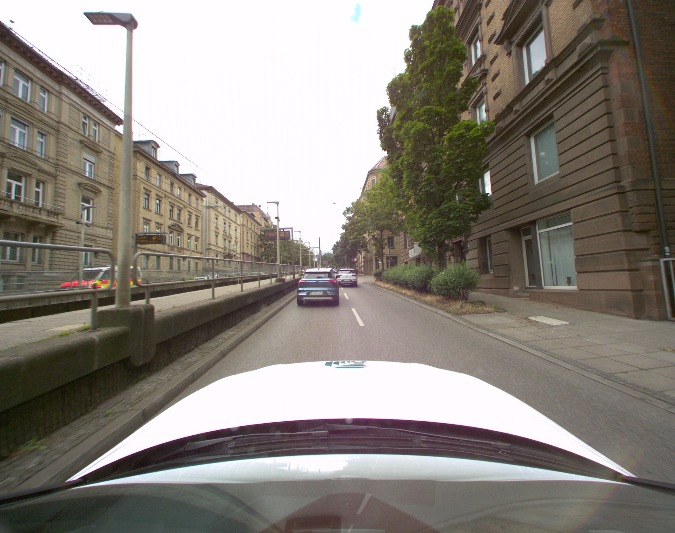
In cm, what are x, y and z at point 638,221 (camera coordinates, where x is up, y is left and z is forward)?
(106, -733, 624)

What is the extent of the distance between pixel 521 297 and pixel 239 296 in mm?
10188

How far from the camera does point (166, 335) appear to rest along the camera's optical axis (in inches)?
142

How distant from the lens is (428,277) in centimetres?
1109

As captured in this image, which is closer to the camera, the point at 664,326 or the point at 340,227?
the point at 664,326

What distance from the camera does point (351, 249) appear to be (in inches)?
1699

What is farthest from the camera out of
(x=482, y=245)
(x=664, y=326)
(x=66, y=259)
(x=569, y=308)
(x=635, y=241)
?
(x=66, y=259)

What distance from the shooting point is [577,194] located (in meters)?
7.47

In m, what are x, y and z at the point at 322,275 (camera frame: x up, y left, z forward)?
(-0.39, 0.77, 9.86)

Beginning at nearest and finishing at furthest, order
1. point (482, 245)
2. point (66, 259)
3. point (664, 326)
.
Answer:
point (664, 326), point (482, 245), point (66, 259)

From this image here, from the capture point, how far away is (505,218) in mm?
10629

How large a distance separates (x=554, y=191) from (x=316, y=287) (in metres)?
8.69

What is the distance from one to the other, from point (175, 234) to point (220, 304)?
35.9 metres

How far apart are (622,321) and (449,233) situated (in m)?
4.85

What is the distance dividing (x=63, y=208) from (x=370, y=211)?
2433 centimetres

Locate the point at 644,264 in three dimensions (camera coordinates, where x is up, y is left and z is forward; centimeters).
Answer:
(1, -728, 608)

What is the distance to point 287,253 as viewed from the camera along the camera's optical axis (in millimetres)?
74148

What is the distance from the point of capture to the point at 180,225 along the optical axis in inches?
1409

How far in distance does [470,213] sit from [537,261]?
9.39 feet

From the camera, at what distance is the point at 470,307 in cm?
790

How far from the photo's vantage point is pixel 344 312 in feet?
28.5

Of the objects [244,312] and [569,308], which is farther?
[569,308]

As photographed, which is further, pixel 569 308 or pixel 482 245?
pixel 482 245
